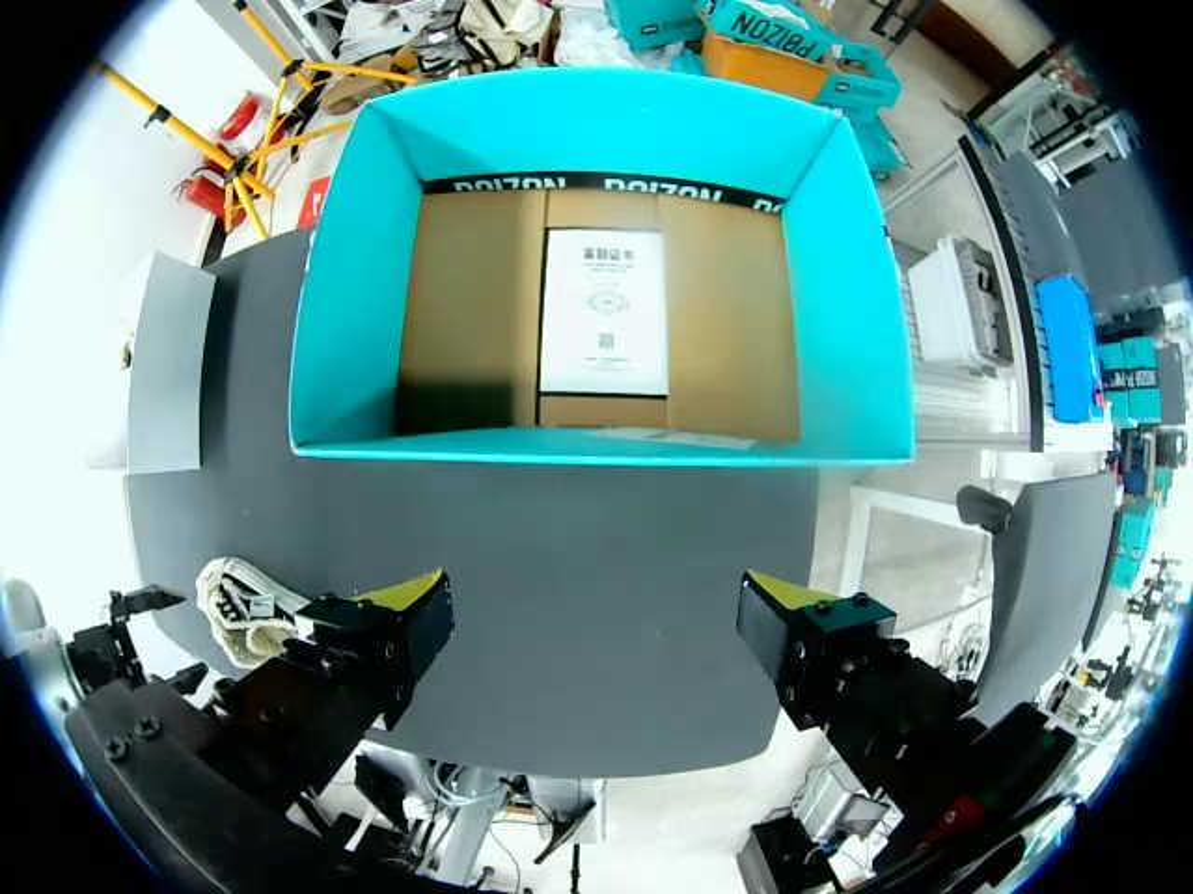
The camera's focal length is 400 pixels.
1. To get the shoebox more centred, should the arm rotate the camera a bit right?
No.
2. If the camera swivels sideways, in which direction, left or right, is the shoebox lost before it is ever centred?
Right.
